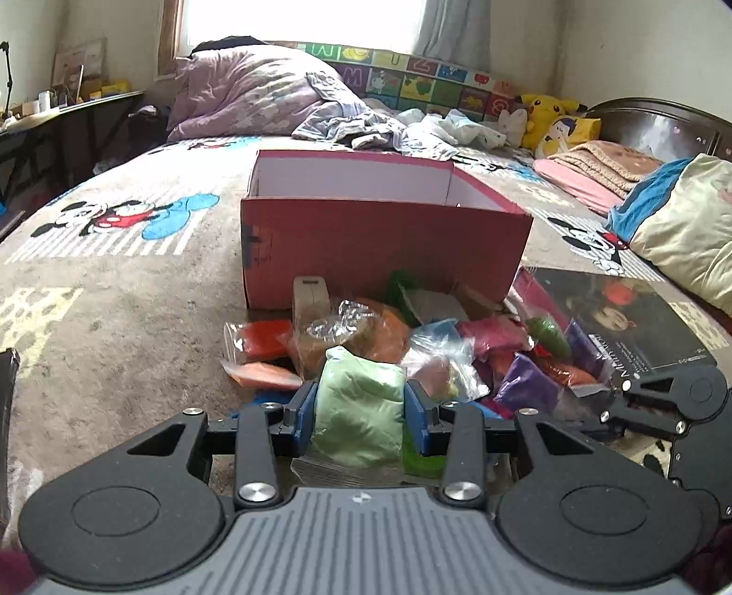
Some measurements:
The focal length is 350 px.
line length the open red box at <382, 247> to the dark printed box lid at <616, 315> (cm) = 30.1
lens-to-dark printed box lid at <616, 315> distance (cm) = 34.6
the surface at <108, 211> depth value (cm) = 47.3
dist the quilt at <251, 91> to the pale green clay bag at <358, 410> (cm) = 129.3
